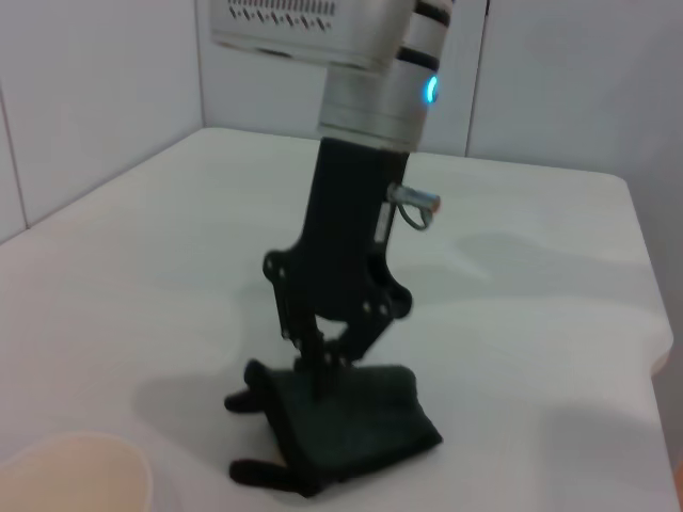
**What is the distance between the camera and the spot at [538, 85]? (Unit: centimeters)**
Approximately 82.3 cm

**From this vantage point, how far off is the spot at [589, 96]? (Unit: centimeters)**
Approximately 81.2 cm

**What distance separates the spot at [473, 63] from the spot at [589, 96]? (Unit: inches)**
Approximately 5.8 in

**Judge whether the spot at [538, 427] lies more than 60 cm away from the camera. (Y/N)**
N

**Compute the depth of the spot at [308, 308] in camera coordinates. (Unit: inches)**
Approximately 14.2 in

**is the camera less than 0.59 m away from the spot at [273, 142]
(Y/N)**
N

